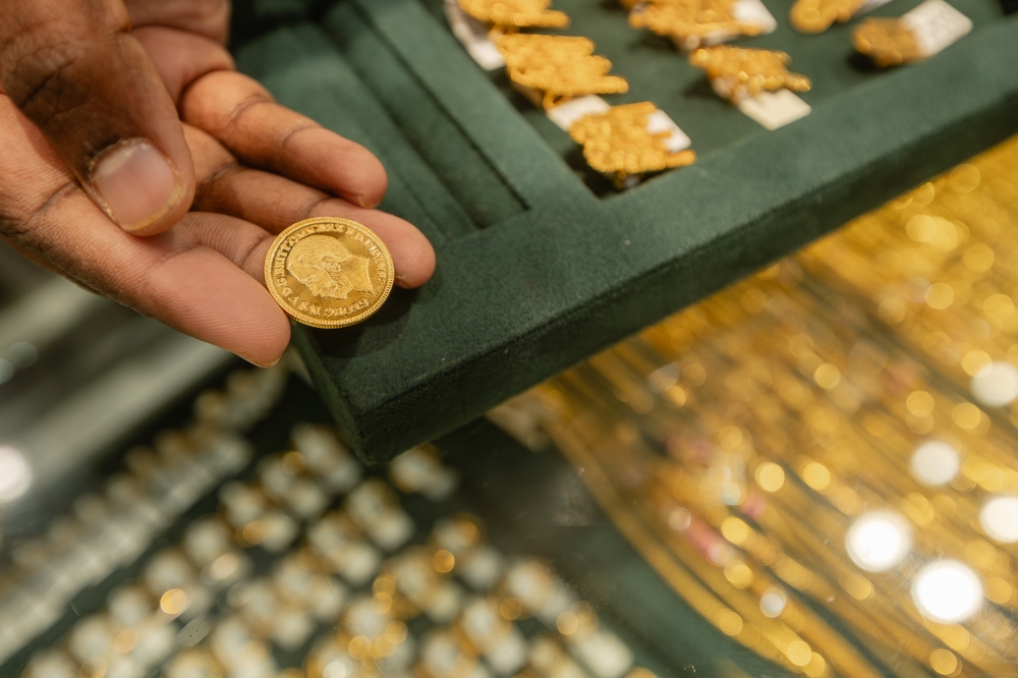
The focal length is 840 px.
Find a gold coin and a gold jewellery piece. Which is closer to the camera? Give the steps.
Gold coin: pixel (329, 272), depth ≈ 13.7 cm
Gold jewellery piece: pixel (557, 68), depth ≈ 18.6 cm
Depths: 13.7 < 18.6
Closer to the camera: gold coin
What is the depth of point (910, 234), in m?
0.233
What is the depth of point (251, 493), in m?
0.179
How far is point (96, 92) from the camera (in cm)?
11.7
